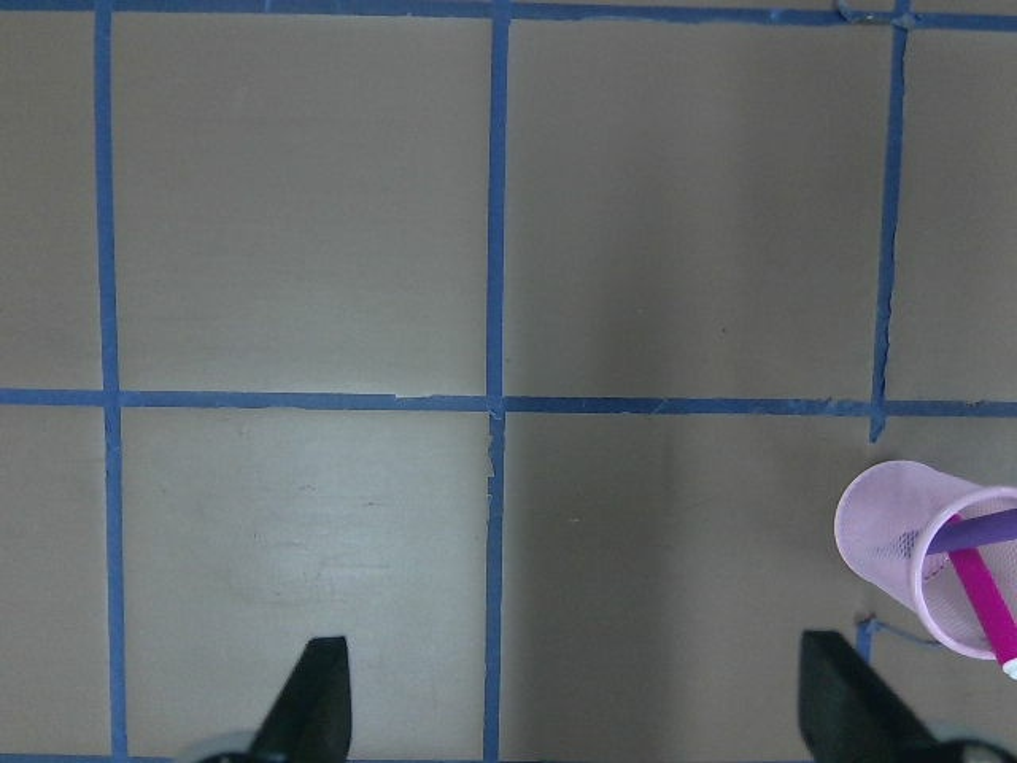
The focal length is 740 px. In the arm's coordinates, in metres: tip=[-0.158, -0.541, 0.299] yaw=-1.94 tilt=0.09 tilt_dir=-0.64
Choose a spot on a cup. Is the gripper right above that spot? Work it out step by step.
Cup: pixel (884, 526)
Going straight down, the gripper lands at: (525, 460)
Error right in the image ≈ 0.199 m
Error up in the image ≈ -0.034 m
Image right, in the arm's axes = (cos(yaw), sin(yaw)) = (cos(-1.94), sin(-1.94)) = (-0.361, -0.933)
Image up, in the arm's axes = (-sin(yaw), cos(yaw)) = (0.933, -0.361)
Move = error right × image right + error up × image up = 0.199 × (-0.361, -0.933) + (-0.034) × (0.933, -0.361) = (-0.104, -0.173) m
Goal = tip + move = (-0.158, -0.541) + (-0.104, -0.173) = (-0.262, -0.714) m
Length of the move = √((-0.104)² + (-0.173)²) = 0.202 m
Lined up (within 0.02 m)? 0.202 ≥ 0.02, so no
